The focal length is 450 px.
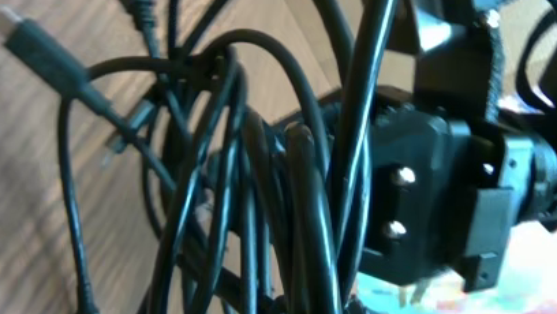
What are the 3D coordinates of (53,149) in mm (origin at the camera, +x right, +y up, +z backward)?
(-117, 4, -246)

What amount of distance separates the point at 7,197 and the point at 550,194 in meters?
0.25

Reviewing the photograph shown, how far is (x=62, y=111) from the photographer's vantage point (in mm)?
224

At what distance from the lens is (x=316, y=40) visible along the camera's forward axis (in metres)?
0.76

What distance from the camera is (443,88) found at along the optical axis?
0.18 metres

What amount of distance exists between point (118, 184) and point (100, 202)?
20 millimetres

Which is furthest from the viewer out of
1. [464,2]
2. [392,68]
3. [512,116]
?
[392,68]

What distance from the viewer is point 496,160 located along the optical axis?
5.88 inches

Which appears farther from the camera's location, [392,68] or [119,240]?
[392,68]

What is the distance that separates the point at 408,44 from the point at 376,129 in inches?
1.60

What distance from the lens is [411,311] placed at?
1357 millimetres

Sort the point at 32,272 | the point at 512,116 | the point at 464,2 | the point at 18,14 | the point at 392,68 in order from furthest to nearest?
1. the point at 392,68
2. the point at 18,14
3. the point at 32,272
4. the point at 512,116
5. the point at 464,2

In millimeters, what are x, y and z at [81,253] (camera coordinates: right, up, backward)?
(-99, -49, -234)

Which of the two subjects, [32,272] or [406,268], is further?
[32,272]

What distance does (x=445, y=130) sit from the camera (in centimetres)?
14.9

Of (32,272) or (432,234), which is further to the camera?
(32,272)

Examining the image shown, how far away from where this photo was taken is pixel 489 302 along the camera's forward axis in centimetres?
127.8

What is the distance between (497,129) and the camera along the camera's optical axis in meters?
0.15

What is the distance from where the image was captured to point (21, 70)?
245mm

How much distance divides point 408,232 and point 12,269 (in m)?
0.17

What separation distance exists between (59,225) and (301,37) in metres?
0.57

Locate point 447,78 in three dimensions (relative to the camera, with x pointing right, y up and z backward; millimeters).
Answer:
(71, 33, -180)
